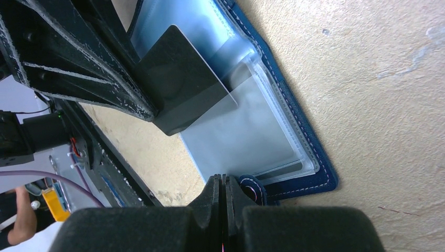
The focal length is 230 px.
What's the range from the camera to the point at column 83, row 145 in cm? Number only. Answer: 39.1
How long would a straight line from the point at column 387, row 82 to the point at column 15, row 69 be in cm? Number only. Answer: 19.3
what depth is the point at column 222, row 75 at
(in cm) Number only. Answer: 12.3
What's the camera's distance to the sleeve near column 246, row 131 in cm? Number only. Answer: 12.8
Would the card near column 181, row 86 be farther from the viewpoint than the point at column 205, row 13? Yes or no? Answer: yes
